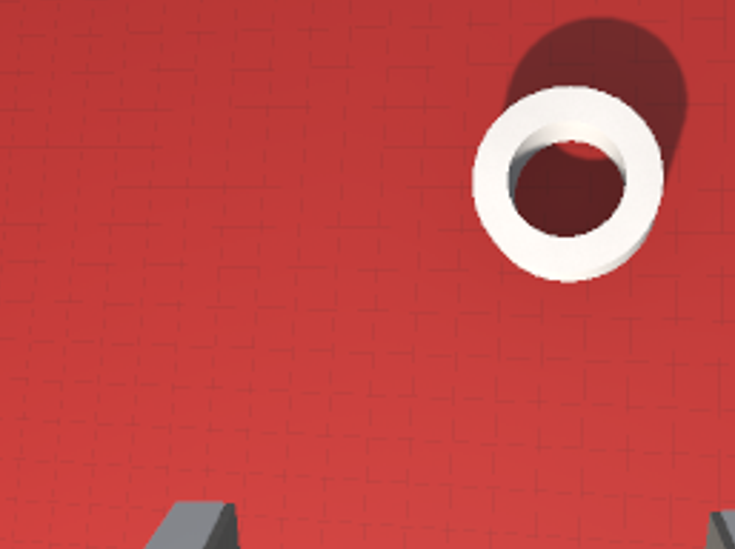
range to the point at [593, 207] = 24.7 cm.
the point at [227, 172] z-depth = 27.9 cm.
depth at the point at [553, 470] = 24.0 cm.
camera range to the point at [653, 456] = 23.3 cm.
